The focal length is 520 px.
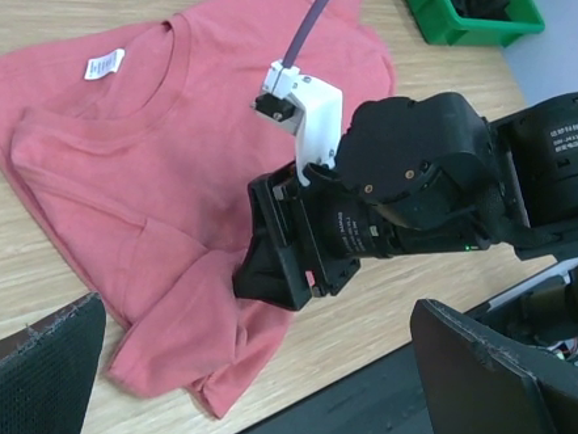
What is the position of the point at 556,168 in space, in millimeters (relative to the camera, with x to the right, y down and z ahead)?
(136, -24, 267)

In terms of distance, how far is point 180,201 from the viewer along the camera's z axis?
17.69 inches

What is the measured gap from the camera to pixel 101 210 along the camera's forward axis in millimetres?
404

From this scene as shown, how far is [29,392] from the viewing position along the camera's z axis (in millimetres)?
96

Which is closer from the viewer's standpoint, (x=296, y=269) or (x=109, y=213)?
(x=296, y=269)

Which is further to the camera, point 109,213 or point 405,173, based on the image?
point 109,213

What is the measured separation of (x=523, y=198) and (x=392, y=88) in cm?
41.1

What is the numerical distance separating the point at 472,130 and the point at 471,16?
66.6 centimetres

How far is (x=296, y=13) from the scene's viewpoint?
622 millimetres

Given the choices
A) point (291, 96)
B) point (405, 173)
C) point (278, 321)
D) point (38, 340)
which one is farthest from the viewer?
point (278, 321)

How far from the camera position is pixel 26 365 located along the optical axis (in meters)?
0.096

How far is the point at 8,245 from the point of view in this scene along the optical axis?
36.4 centimetres

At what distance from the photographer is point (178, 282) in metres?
0.394

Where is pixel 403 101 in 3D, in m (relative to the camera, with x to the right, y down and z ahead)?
(0.057, -0.057, 0.262)

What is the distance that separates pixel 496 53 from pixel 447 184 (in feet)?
2.287

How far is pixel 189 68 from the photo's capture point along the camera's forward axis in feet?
1.613

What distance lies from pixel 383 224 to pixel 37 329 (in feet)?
0.804

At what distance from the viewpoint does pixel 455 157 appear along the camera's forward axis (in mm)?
244

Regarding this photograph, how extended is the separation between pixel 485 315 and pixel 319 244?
0.331 metres

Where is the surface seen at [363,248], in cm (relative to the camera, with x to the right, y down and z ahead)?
(4.9, 2.1, 34.2)

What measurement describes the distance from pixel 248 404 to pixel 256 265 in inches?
4.67

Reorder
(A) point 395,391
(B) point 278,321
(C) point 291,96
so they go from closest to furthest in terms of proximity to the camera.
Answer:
(C) point 291,96 < (B) point 278,321 < (A) point 395,391
